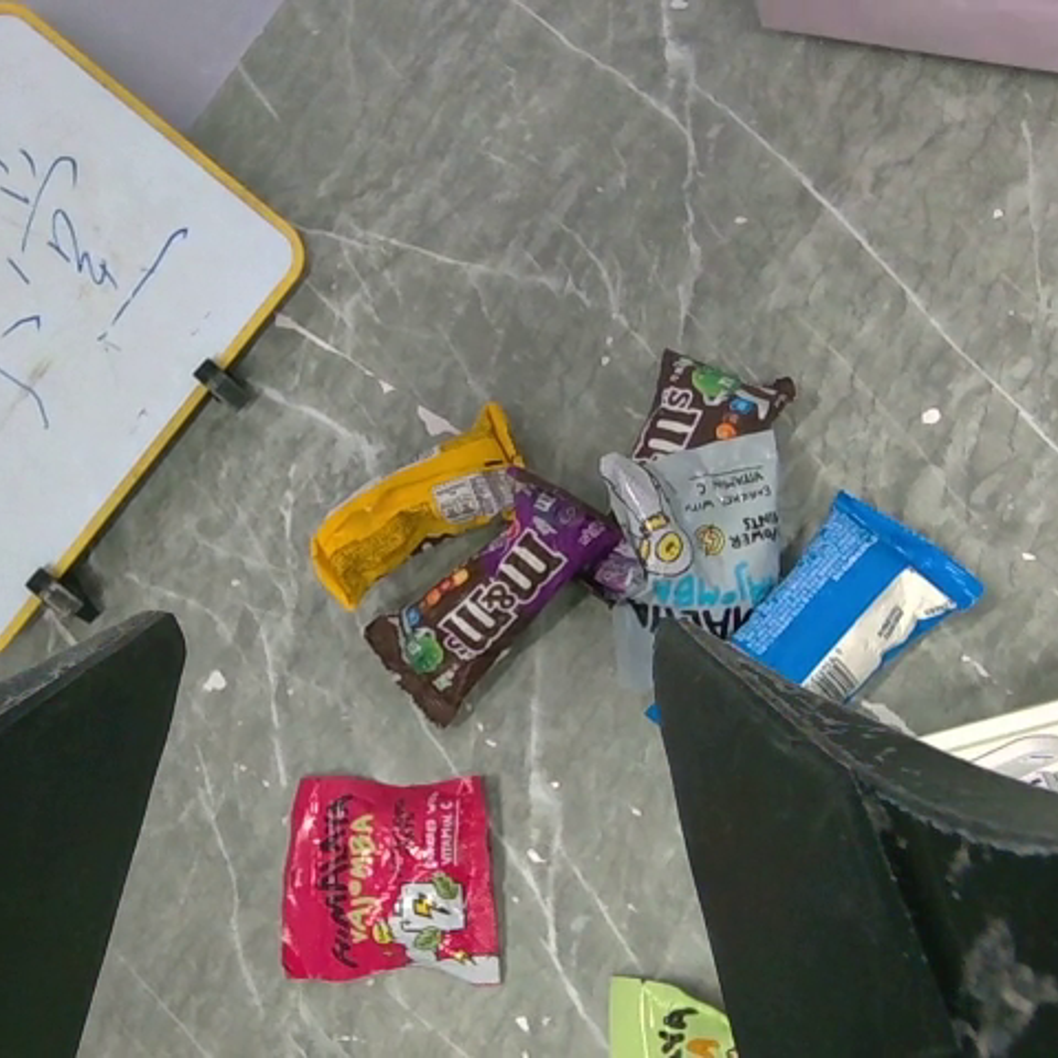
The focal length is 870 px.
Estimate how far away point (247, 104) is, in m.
0.55
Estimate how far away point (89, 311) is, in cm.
46.6
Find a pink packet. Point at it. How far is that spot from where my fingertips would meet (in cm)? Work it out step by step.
Where the fingertips would meet: pixel (454, 643), depth ≈ 14.9 cm
Pink packet: pixel (389, 876), depth ≈ 38.3 cm
Forward = object depth - fingertip depth = 38.3 - 14.9 = 23.4 cm
Right of the fingertips ≈ -2.7 cm
Down from the fingertips ≈ 13.3 cm
Total distance = √(forward² + right² + down²) = √(23.4² + (-2.7)² + 13.3²) = 27.1 cm
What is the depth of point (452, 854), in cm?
37.8
